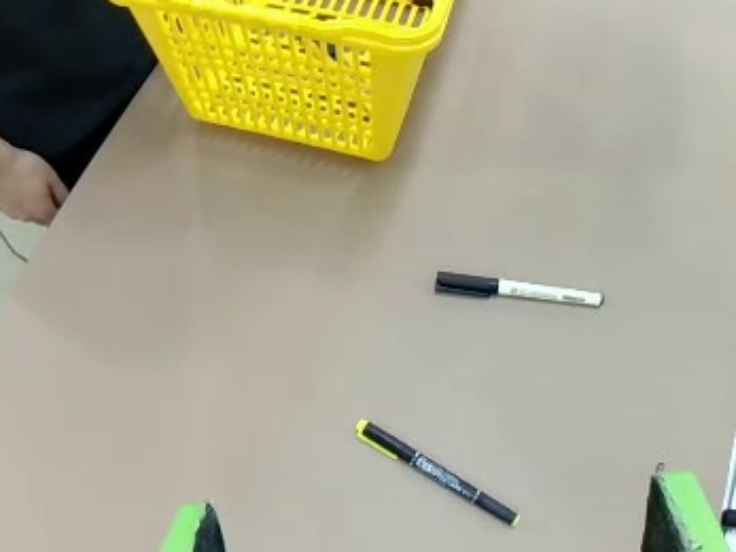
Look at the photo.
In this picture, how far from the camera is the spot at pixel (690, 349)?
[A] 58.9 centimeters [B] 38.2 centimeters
A
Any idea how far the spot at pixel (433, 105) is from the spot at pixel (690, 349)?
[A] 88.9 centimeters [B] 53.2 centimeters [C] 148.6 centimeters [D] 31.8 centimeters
D
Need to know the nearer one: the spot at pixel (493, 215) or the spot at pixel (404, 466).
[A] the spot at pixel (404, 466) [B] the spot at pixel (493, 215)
A
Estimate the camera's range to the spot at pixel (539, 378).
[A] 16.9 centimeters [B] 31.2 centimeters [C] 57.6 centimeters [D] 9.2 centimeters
C
